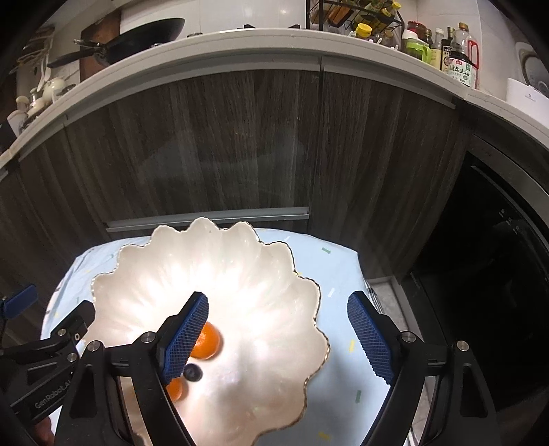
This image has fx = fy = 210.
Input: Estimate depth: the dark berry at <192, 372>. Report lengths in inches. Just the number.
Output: 7.1
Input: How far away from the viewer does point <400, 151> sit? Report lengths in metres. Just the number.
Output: 0.403
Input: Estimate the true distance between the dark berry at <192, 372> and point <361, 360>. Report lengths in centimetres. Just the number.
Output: 18.8
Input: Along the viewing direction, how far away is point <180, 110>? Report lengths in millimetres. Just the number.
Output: 316
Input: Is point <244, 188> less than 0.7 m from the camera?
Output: Yes
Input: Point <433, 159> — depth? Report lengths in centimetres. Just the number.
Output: 41.3
